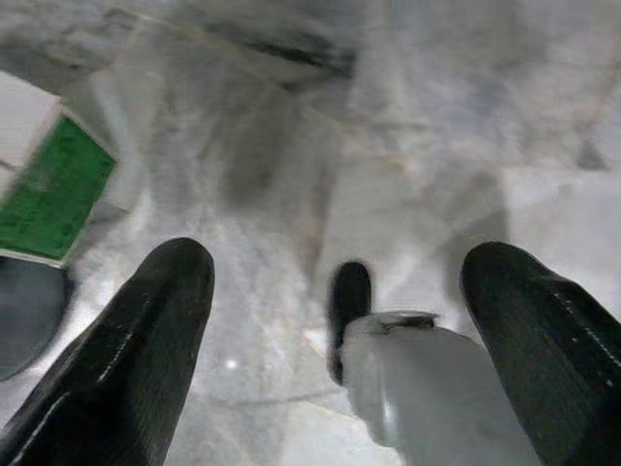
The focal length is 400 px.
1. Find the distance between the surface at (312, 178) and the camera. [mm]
674
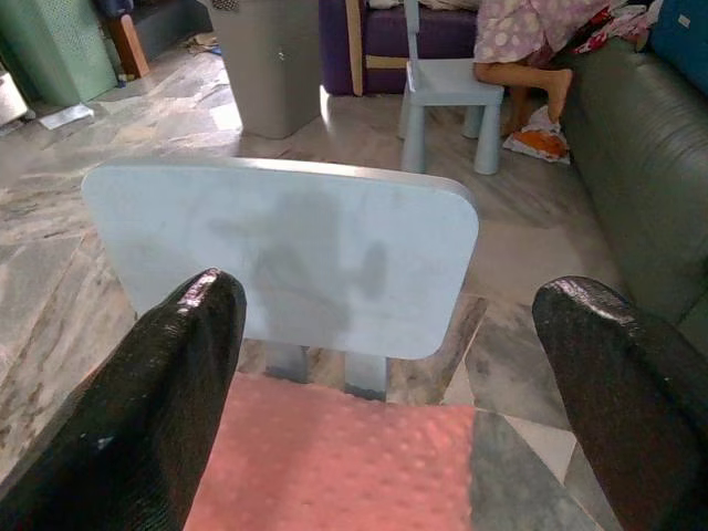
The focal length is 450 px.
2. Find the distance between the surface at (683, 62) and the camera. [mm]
980
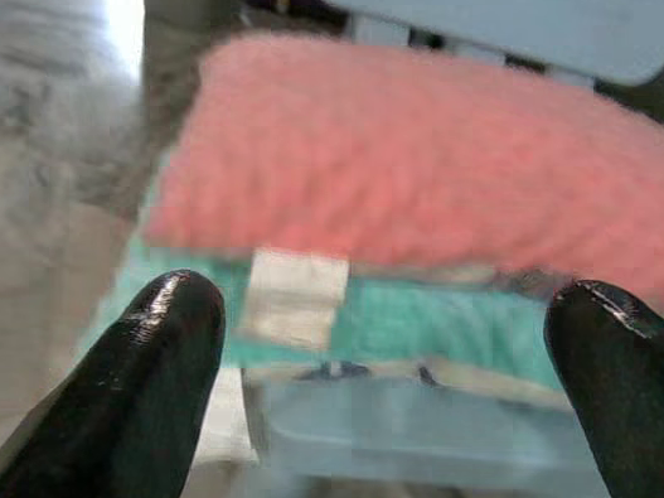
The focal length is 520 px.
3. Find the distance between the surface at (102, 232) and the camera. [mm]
895
